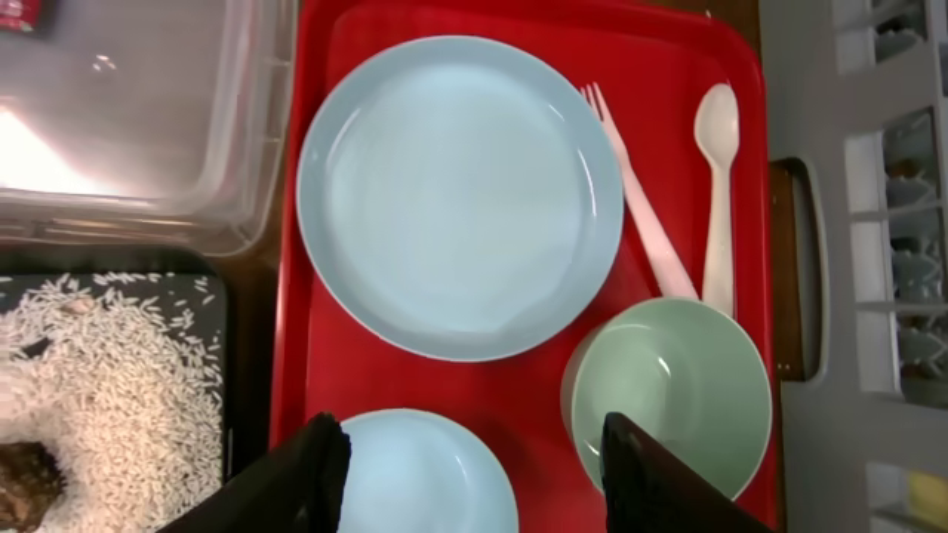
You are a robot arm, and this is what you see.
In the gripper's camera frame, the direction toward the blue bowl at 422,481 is down.
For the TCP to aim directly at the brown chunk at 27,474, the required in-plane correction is 207mm to the left and 111mm down.
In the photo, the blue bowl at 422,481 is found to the left of the gripper.
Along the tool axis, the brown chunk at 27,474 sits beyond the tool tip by 85mm.
